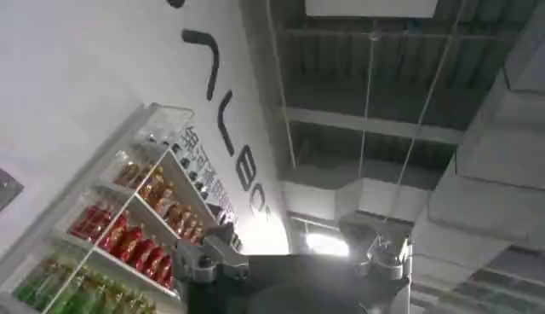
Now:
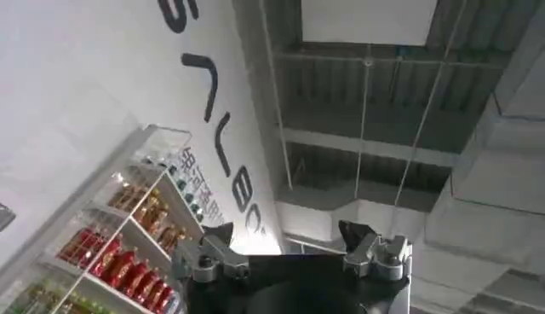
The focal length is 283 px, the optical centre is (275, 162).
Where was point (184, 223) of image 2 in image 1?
[189, 201]
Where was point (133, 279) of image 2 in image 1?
[141, 254]
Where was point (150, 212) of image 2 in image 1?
[155, 190]
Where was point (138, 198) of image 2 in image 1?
[143, 176]
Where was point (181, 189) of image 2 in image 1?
[185, 167]
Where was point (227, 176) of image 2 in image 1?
[231, 155]
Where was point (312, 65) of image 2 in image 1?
[316, 41]
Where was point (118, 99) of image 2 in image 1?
[119, 77]
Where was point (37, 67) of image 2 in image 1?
[36, 44]
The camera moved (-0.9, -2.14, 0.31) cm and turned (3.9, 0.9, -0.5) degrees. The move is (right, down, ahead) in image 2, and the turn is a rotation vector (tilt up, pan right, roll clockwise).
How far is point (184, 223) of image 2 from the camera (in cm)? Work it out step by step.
Same point in image 1: (189, 201)
Lens distortion: small
Corrected for the turn = (189, 201) rotated by (-3.9, -0.9, 0.5) degrees = (183, 220)
Disparity in y = 220 − 223 = -3 px, too small to triangulate
Estimated depth ≈ 203.9 cm
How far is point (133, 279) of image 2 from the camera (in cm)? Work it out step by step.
Same point in image 1: (141, 254)
Lens distortion: small
Corrected for the turn = (141, 254) rotated by (-3.9, -0.9, 0.5) degrees = (131, 275)
Disparity in y = 275 − 279 = -4 px, too small to triangulate
Estimated depth ≈ 161.0 cm
